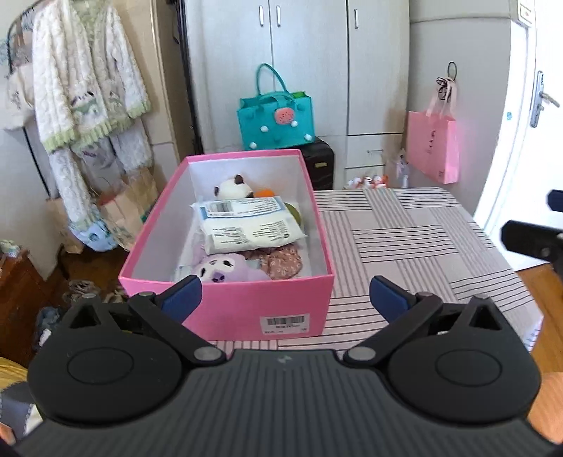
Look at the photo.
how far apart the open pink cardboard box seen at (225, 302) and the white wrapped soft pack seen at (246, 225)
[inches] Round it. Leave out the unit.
6
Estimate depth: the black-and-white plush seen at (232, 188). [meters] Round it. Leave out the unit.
0.42
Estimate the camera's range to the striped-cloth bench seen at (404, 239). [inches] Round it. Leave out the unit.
16
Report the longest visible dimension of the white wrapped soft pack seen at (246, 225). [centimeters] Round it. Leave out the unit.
13
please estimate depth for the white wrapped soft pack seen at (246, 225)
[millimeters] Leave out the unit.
353
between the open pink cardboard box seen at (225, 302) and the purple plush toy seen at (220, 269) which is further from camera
purple plush toy
